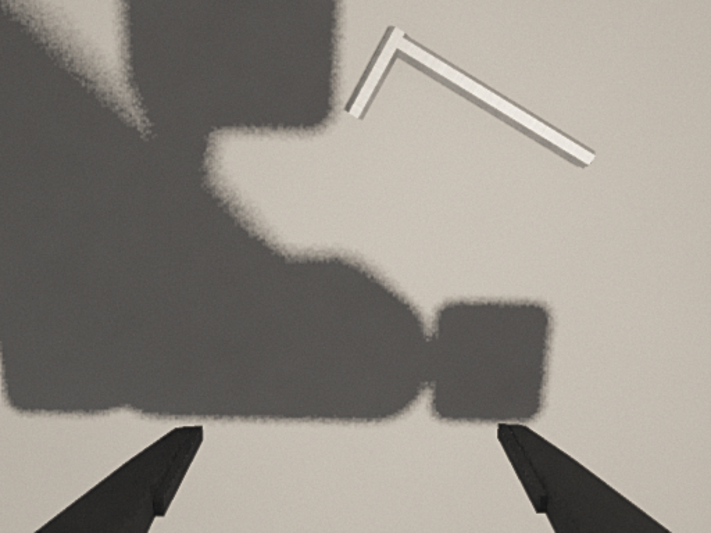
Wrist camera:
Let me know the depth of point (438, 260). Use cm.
14.0 cm.
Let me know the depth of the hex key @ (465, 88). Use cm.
12.5 cm.
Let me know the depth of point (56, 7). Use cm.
12.7 cm.
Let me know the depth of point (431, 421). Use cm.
15.2 cm.
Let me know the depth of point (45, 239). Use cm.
14.2 cm.
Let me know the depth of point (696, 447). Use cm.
15.1 cm.
